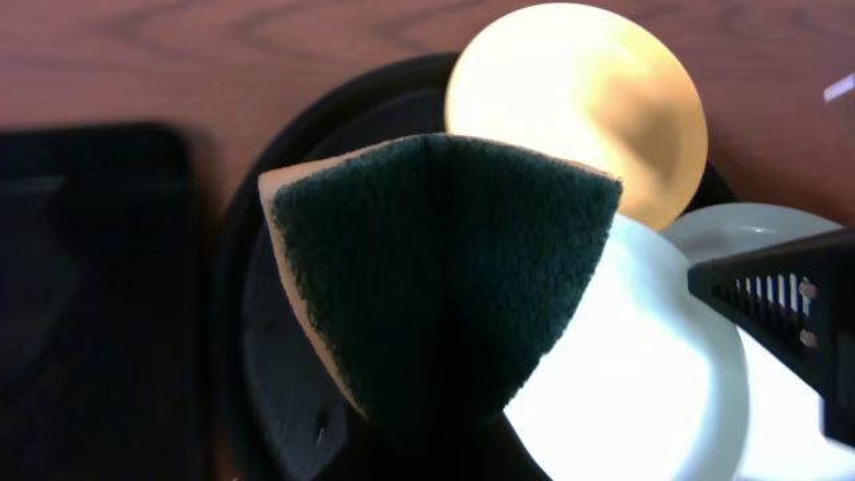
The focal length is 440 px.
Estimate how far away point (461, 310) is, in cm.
7.2
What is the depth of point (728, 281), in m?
0.212
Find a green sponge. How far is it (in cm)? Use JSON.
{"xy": [444, 233], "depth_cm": 7.2}
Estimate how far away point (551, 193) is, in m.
0.066
